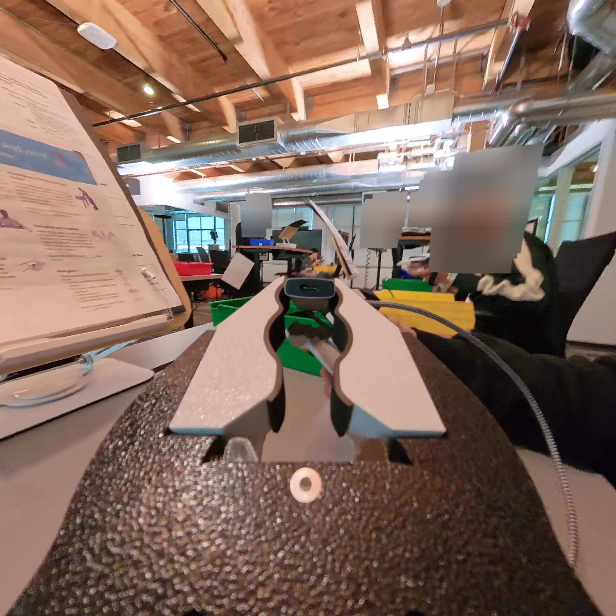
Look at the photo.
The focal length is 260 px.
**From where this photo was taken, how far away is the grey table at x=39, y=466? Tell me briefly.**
Approximately 242 millimetres.

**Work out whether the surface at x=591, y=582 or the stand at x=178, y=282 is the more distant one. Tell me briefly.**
Looks like the stand at x=178, y=282.

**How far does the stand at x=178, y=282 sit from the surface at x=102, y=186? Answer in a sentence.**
I get 184 millimetres.

